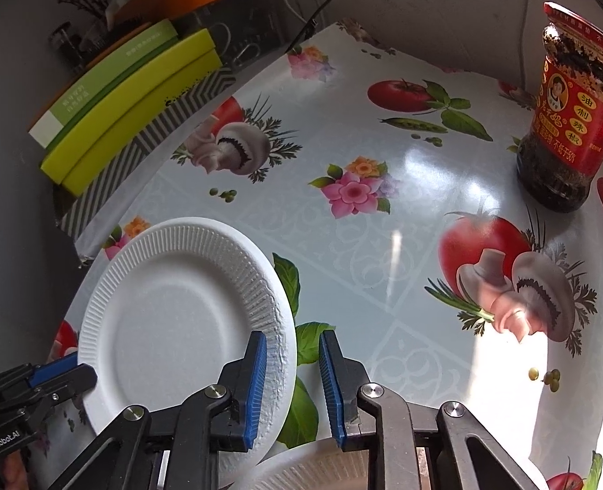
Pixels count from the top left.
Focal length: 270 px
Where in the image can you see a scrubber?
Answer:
I can't answer that: there isn't a scrubber in the photo.
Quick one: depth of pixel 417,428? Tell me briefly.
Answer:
Maybe 6.2cm.
